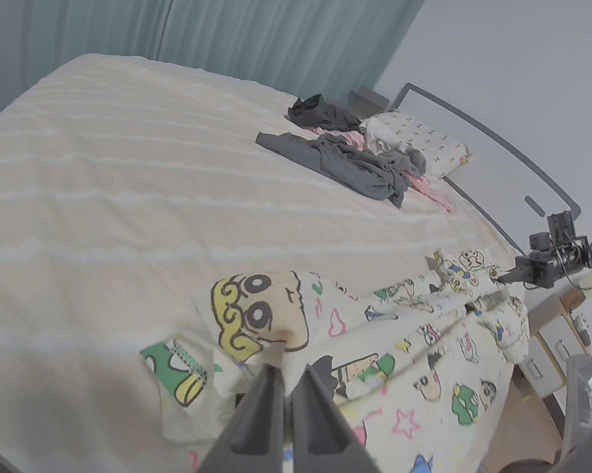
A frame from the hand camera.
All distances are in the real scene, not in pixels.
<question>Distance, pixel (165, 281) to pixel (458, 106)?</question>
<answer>Best guess: 1.869m.</answer>
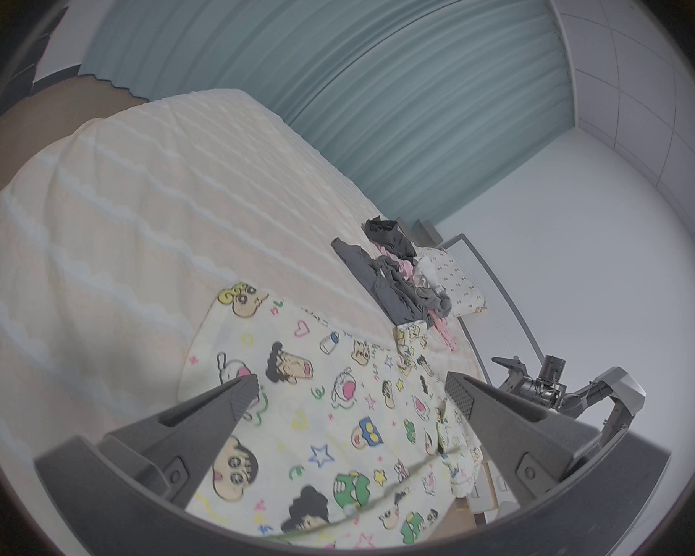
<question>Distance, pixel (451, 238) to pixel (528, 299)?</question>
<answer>Best guess: 0.925m.</answer>
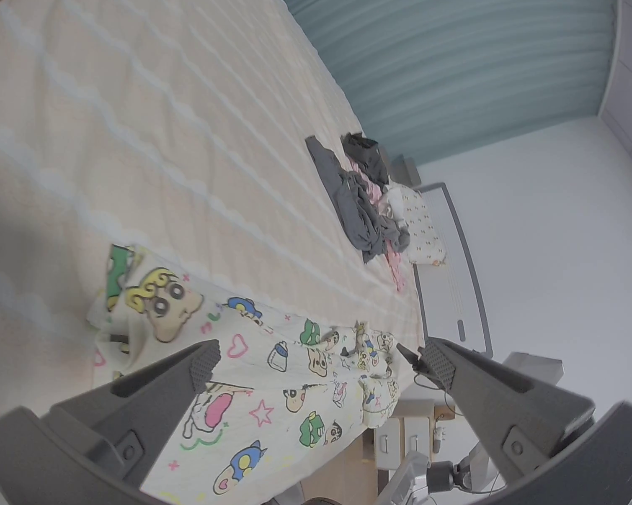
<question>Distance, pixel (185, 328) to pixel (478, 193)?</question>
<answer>Best guess: 2.063m.</answer>
